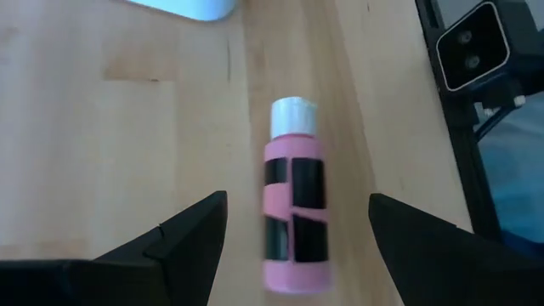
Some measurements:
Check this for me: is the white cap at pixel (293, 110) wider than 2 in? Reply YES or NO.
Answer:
NO.
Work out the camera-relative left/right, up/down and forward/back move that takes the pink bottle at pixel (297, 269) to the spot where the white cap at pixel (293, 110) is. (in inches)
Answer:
Left 0.0 in / up 3.0 in / forward 1.0 in.
